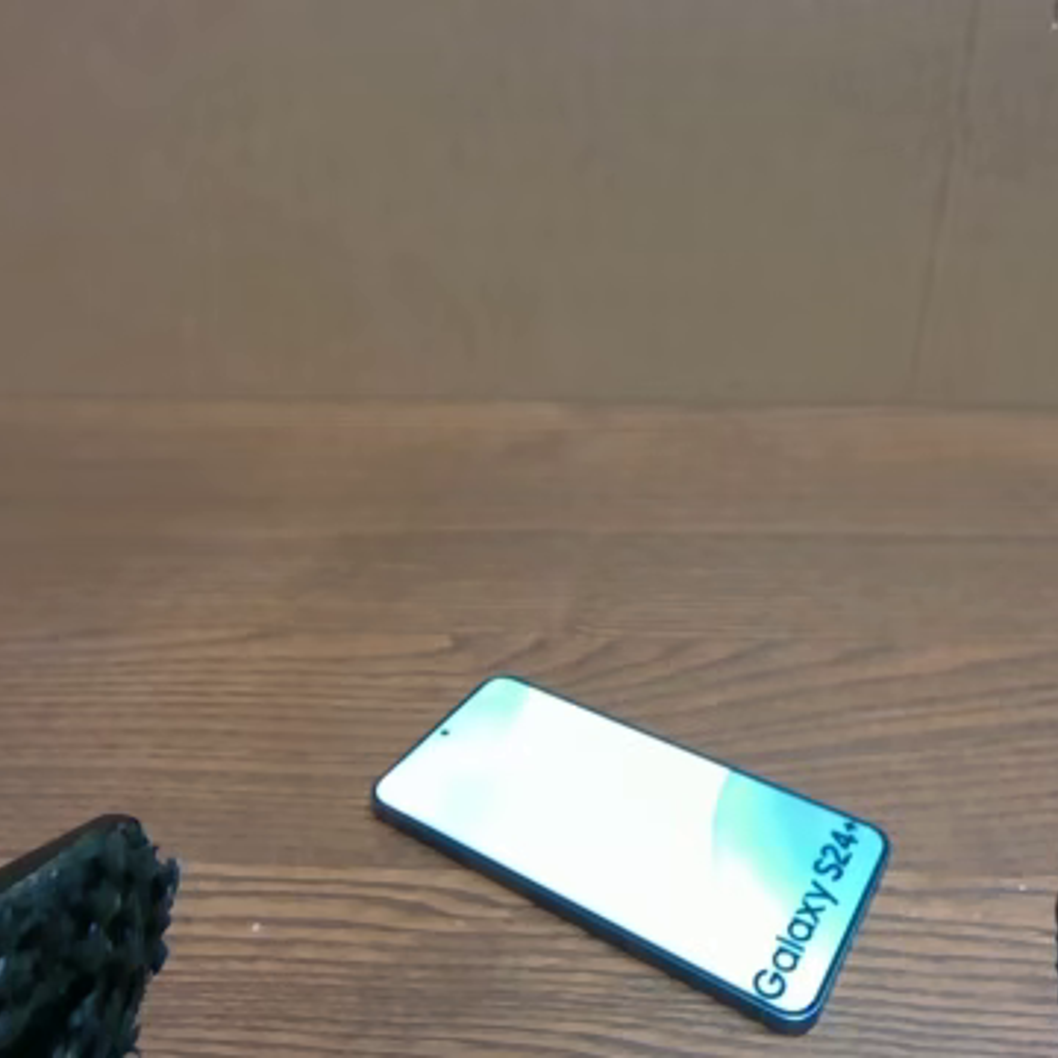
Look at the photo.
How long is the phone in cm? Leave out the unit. 15.7
